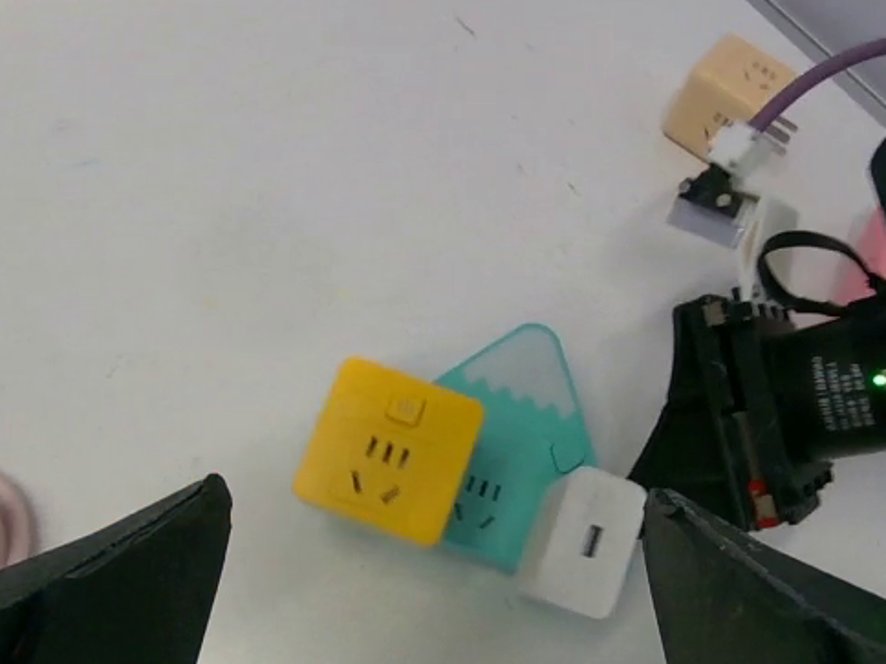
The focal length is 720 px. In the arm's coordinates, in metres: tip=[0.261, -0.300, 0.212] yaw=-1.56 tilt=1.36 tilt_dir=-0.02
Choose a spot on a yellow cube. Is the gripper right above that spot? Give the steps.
Yellow cube: pixel (390, 443)
Going straight down, the gripper lands at: (379, 654)
Offset right in the image: about -0.006 m
Offset up in the image: about 0.065 m
Image right, in the arm's axes = (cos(yaw), sin(yaw)) = (cos(-1.56), sin(-1.56)) = (0.011, -1.000)
Image up, in the arm's axes = (-sin(yaw), cos(yaw)) = (1.000, 0.011)
Move = offset right * image right + offset up * image up = -0.006 * (0.011, -1.000) + 0.065 * (1.000, 0.011) = (0.065, 0.007) m
New position = tip + move = (0.261, -0.300) + (0.065, 0.007) = (0.326, -0.293) m
Distance to move = sqrt(0.065^2 + 0.007^2) = 0.065 m
Lined up (within 0.02 m)? 0.065 >= 0.02, so no
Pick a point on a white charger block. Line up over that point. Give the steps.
White charger block: pixel (586, 529)
Going straight down, the gripper lands at: (379, 654)
Offset right in the image: about 0.076 m
Offset up in the image: about 0.041 m
Image right, in the arm's axes = (cos(yaw), sin(yaw)) = (cos(-1.56), sin(-1.56)) = (0.011, -1.000)
Image up, in the arm's axes = (-sin(yaw), cos(yaw)) = (1.000, 0.011)
Move = offset right * image right + offset up * image up = 0.076 * (0.011, -1.000) + 0.041 * (1.000, 0.011) = (0.042, -0.076) m
New position = tip + move = (0.261, -0.300) + (0.042, -0.076) = (0.303, -0.376) m
Distance to move = sqrt(0.042^2 + (-0.076)^2) = 0.087 m
Lined up to begin with (within 0.02 m)? 0.087 >= 0.02, so no
